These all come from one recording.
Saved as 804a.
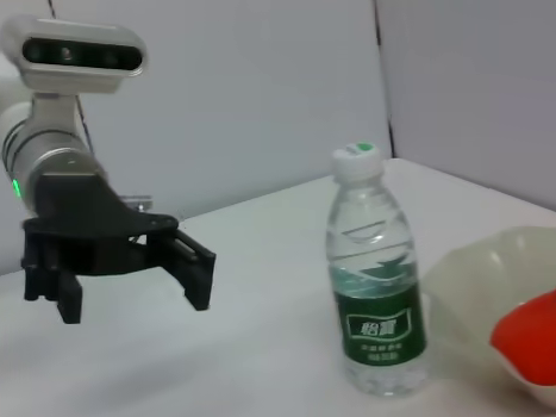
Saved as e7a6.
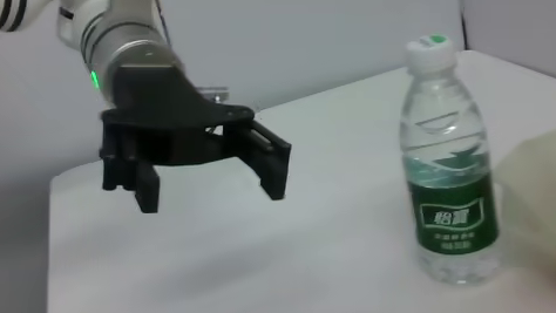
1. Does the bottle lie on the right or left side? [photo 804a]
right
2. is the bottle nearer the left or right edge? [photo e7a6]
right
